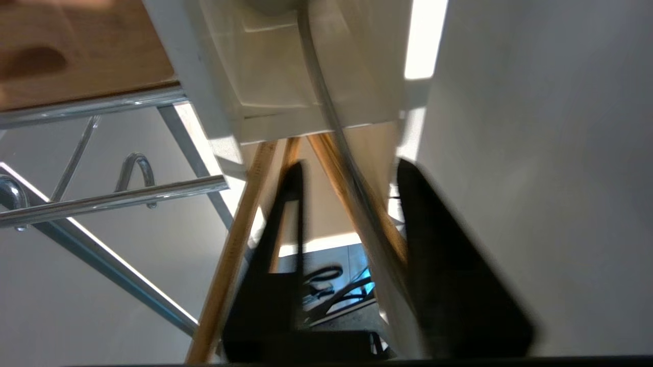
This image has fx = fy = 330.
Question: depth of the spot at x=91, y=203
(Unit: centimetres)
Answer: 16.1

